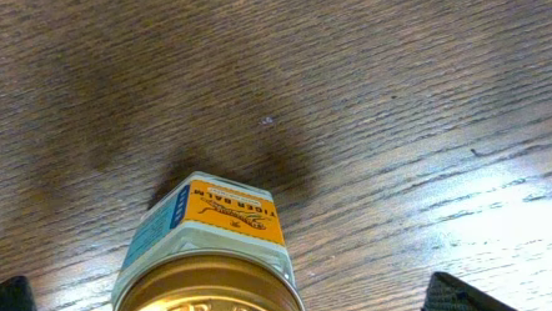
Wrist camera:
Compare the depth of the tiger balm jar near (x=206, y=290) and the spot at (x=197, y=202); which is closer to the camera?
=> the tiger balm jar near (x=206, y=290)
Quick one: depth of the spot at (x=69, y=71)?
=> 4.2 inches
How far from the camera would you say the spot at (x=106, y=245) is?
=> 4.9 inches
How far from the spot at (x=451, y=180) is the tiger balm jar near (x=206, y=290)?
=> 3.4 inches
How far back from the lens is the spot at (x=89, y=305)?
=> 5.1 inches
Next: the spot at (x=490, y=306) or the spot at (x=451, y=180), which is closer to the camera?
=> the spot at (x=490, y=306)
